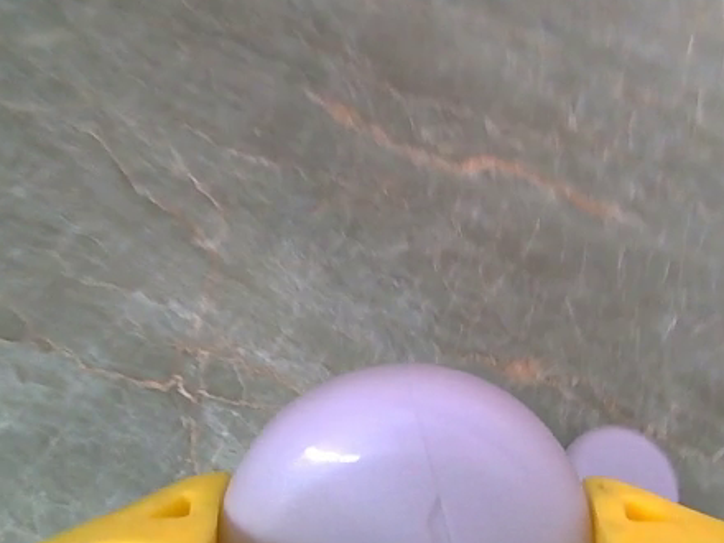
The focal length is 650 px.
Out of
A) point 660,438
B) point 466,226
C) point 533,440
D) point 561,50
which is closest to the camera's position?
point 533,440

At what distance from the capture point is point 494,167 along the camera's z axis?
336mm

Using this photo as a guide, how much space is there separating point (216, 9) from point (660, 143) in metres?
0.265

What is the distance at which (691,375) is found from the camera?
0.954 ft

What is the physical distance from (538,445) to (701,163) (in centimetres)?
32.5

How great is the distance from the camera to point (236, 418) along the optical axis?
27.4 cm

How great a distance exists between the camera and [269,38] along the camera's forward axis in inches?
14.45

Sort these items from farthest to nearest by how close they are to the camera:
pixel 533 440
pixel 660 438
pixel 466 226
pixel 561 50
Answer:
pixel 561 50
pixel 466 226
pixel 660 438
pixel 533 440

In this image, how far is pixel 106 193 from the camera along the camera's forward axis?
0.318 metres

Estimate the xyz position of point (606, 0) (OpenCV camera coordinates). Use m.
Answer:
(0.157, -0.174, 0.399)

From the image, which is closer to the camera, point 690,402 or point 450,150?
point 690,402

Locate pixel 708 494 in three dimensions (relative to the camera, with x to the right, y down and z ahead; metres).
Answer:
(0.151, 0.097, 0.267)

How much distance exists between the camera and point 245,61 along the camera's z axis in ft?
1.177

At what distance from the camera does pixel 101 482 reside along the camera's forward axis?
26.1 centimetres

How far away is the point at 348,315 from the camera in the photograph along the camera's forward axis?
0.296 meters

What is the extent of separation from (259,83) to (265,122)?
0.027m

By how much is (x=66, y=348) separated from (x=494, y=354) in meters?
0.186

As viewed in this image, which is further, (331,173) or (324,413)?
(331,173)

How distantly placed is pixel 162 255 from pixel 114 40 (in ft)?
0.451

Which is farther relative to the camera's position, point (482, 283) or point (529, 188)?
point (529, 188)

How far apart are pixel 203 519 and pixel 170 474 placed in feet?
0.649

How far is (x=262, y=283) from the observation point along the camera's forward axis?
30.1 cm

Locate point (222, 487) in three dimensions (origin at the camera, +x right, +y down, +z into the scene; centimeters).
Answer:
(-1.9, 2.9, 8.9)
